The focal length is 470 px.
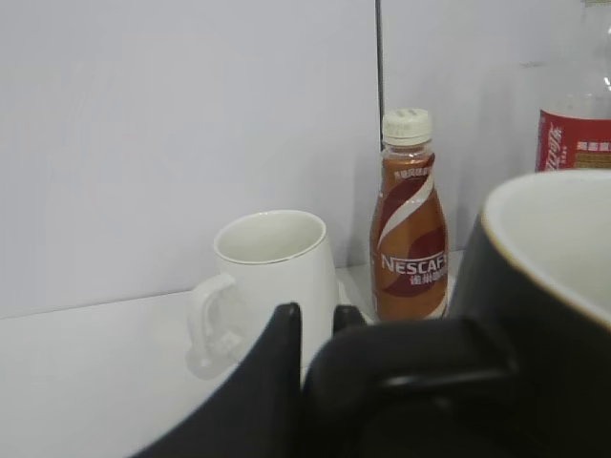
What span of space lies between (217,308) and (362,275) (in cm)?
16.1

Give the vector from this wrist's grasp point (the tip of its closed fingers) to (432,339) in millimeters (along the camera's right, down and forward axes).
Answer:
(18, -15, -44)

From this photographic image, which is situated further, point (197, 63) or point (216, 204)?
point (216, 204)

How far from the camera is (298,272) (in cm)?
30.5

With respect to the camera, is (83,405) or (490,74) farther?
(490,74)

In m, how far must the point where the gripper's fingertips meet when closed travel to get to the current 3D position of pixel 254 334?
0.206

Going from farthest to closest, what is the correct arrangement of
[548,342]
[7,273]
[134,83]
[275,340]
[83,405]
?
[7,273]
[134,83]
[83,405]
[275,340]
[548,342]

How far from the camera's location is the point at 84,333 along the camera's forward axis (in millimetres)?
390

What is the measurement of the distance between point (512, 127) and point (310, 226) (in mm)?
205

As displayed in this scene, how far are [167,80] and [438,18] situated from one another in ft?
0.701

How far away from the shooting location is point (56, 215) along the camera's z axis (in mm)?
392

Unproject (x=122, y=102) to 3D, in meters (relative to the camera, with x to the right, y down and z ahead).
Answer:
(-0.140, -0.085, 0.362)

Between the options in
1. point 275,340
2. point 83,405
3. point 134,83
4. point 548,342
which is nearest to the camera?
point 548,342

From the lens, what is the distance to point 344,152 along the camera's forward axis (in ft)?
1.324

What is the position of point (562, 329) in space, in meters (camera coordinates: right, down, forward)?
(0.035, 0.016, 0.065)

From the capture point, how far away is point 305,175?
0.408 meters

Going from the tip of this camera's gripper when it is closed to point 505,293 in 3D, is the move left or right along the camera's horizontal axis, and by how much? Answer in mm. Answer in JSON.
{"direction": "right", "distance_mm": 29}

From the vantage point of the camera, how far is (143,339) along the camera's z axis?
1.230ft

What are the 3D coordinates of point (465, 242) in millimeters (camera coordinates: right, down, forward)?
(155, 29, 457)

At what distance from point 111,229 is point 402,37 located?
287 mm

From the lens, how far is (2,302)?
0.415 metres

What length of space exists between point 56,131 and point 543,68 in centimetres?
39.4

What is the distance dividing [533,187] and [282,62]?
0.962ft

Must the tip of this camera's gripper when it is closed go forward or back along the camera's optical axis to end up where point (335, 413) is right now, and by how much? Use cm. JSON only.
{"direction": "back", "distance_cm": 5.1}

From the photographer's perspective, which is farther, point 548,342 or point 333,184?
point 333,184

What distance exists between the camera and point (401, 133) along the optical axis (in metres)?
0.298

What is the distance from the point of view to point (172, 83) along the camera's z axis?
362mm
